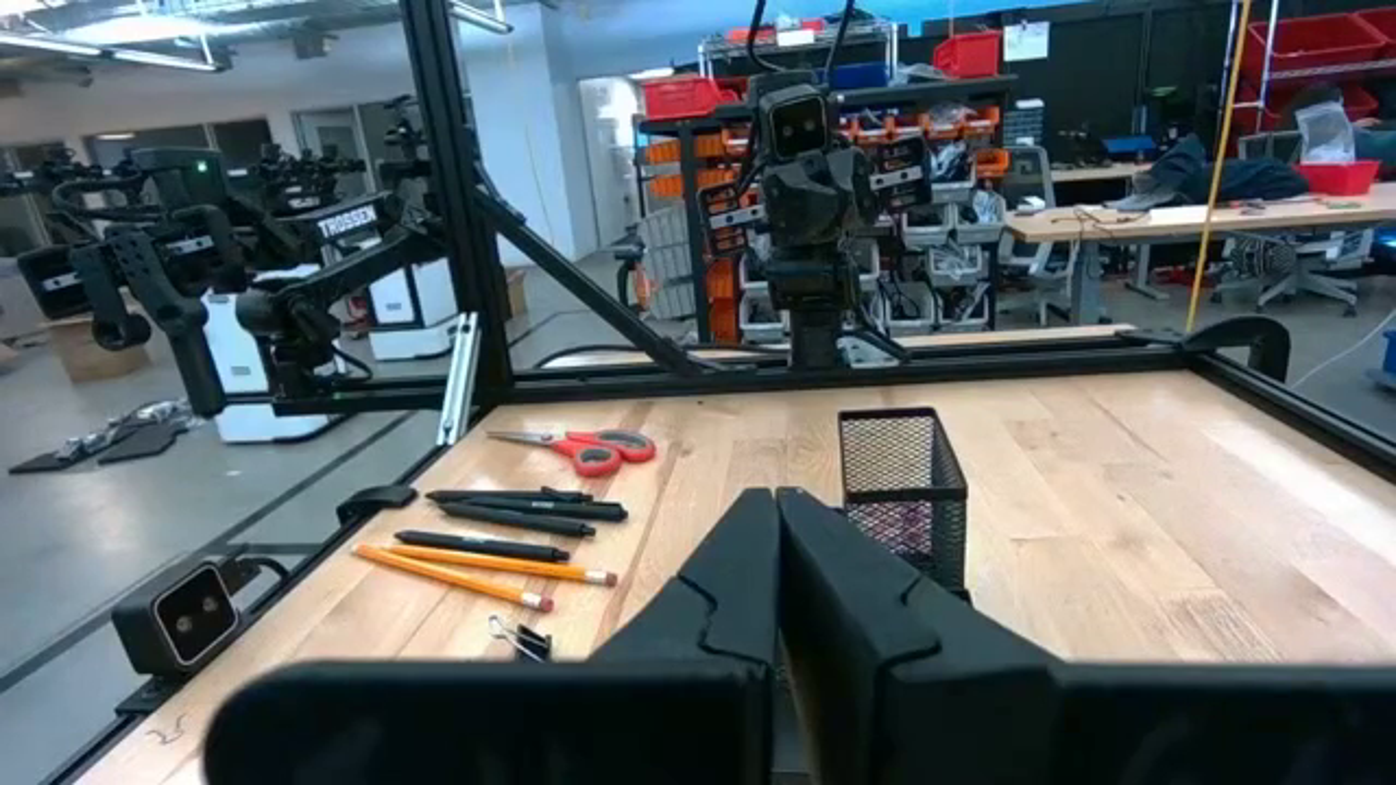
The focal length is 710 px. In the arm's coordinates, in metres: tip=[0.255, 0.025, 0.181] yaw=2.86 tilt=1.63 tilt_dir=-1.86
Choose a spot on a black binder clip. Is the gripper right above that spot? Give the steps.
Black binder clip: at (531, 642)
Going straight down, the gripper lands: below the image
Offset right in the image ~ -0.123 m
Offset up in the image ~ 0.227 m
Image right, in the arm's axes = (cos(yaw), sin(yaw)) = (cos(2.86), sin(2.86)) = (-0.961, 0.278)
Image up, in the arm's axes = (-sin(yaw), cos(yaw)) = (-0.278, -0.961)
Move = offset right * image right + offset up * image up = -0.123 * (-0.961, 0.278) + 0.227 * (-0.278, -0.961) = (0.055, -0.252) m
Goal = tip + move = (0.255, 0.025) + (0.055, -0.252) = (0.310, -0.227) m
Distance to move = sqrt(0.055**2 + (-0.252)**2) = 0.258 m
Lined up (within 0.02 m)? 0.258 >= 0.02, so no
